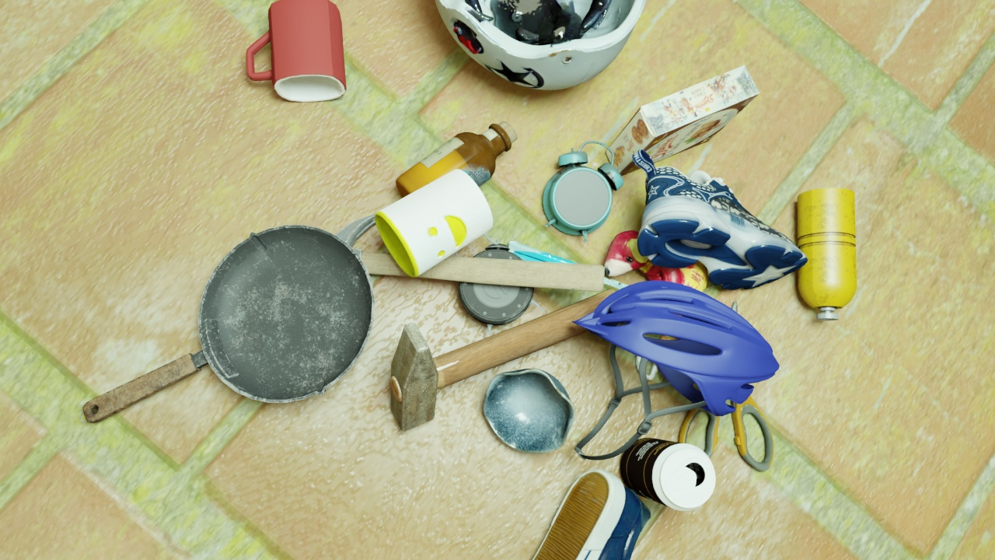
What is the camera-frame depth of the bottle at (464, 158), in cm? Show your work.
Opposite edges: (396, 180), (511, 147)
Physical span across the view ≈ 14.6 cm
Span in the image = √((511 − 396)² + (180 − 147)²) = 120 px
Focal length ≈ 710 px
Depth = focal length × physical span / span in the image = 710 × 14.6 / 120 = 86.4 cm
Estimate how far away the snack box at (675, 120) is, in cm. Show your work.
Opposite edges: (610, 148), (758, 89)
Physical span across the view ≈ 19.7 cm
Span in the image = √((758 − 610)² + (148 − 89)²) = 159 px
Depth = focal length × physical span / span in the image = 710 × 19.7 / 159 = 88.0 cm
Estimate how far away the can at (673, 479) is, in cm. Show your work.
Opposite edges: (620, 475), (716, 476)
Physical span across the view ≈ 11.0 cm
Span in the image = √((716 − 620)² + (476 − 475)²) = 96 px
Depth = focal length × physical span / span in the image = 710 × 11.0 / 96 = 81.4 cm
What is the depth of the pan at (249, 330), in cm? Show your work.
Opposite edges: (86, 419), (371, 216)
Physical span across the view ≈ 39.6 cm
Span in the image = √((371 − 86)² + (419 − 216)²) = 350 px
Depth = focal length × physical span / span in the image = 710 × 39.6 / 350 = 80.3 cm
